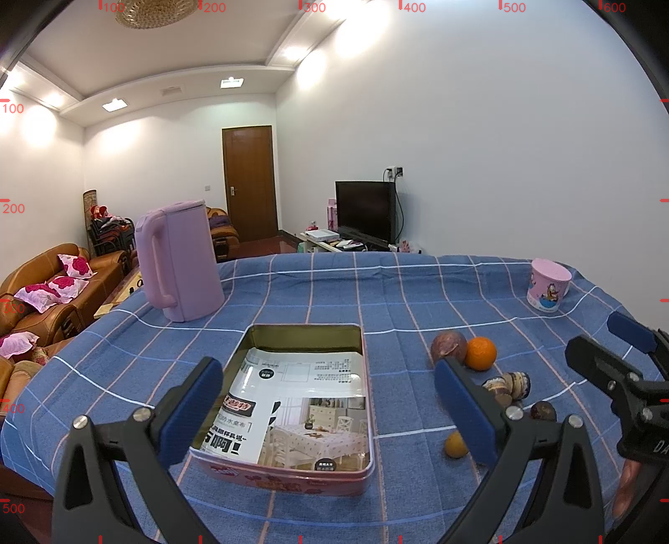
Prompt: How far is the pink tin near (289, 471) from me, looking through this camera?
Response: 14 cm

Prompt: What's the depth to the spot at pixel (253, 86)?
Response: 314 cm

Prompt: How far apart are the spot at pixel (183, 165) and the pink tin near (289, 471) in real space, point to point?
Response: 449 cm

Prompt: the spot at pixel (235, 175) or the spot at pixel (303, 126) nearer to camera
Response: the spot at pixel (303, 126)

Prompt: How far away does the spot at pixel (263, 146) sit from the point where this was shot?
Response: 390 cm

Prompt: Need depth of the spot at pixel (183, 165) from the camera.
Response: 336 cm

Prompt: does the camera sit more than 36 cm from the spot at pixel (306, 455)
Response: no

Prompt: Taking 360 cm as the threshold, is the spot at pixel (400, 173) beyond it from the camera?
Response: no

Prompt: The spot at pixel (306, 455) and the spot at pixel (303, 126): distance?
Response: 351 cm

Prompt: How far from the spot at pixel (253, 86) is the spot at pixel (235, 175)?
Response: 163 cm

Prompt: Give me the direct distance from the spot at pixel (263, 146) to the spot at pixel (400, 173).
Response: 323 cm

